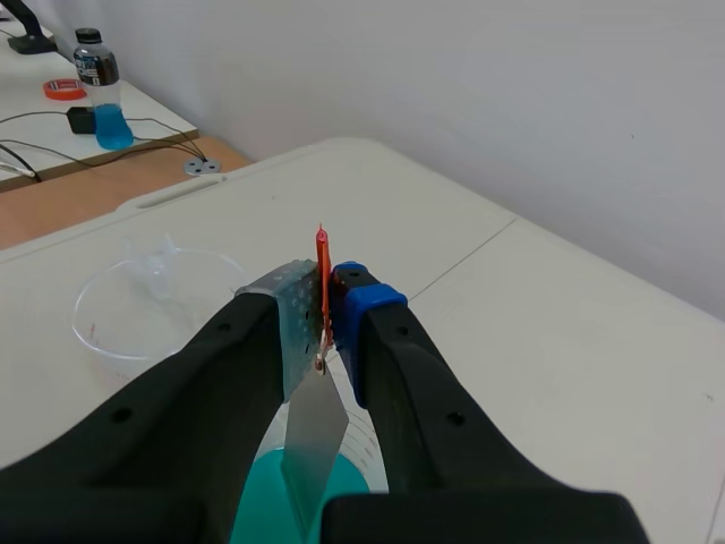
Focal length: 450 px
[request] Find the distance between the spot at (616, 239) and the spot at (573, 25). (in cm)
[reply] 25.2
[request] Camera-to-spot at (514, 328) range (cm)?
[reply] 40.5
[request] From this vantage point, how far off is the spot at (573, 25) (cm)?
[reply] 47.1
